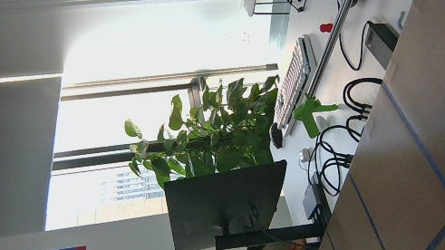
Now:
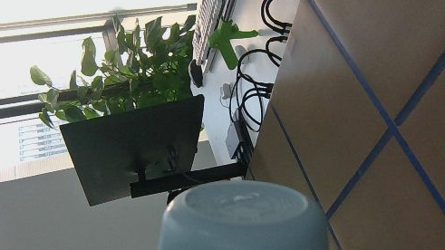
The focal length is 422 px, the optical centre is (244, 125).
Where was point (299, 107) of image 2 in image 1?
[376, 181]
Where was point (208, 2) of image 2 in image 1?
[292, 76]
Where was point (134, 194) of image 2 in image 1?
[218, 246]
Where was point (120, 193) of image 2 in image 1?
[205, 244]
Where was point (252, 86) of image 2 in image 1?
[332, 156]
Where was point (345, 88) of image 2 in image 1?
[419, 170]
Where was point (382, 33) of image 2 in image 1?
out of view
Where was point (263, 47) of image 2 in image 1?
[343, 123]
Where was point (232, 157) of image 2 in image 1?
[309, 217]
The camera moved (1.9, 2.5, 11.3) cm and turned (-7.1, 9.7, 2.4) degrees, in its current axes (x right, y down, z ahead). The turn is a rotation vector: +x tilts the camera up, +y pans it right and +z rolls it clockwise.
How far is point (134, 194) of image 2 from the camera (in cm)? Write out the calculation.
Match in image 1: (218, 246)
Lens distortion: small
With the camera's turn undone = (218, 246) rotated by (7.1, -9.7, -2.4) degrees = (151, 196)
Disparity in x = 151 - 134 = 17 px
Pixels from centre = 151 - 244 = -93 px
Depth = (focal length * move right - pixels from centre * move ahead) / disparity = (422 * 1.9 - (-93) * 11.3) / 17 = (801.8 - (-1050.9)) / 17 = 1852.7 / 17 = 109.0 cm
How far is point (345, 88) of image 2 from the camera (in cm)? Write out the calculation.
Match in image 1: (419, 170)
Lens distortion: small
With the camera's turn undone = (419, 170) rotated by (7.1, -9.7, -2.4) degrees = (340, 111)
Disparity in y = 111 - 88 = 23 px
Pixels from centre = 111 - 125 = -14 px
Depth = (focal length * move down - pixels from centre * move ahead) / disparity = (422 * 2.5 - (-14) * 11.3) / 23 = (1055 - (-158.2)) / 23 = 1213.2 / 23 = 52.7 cm
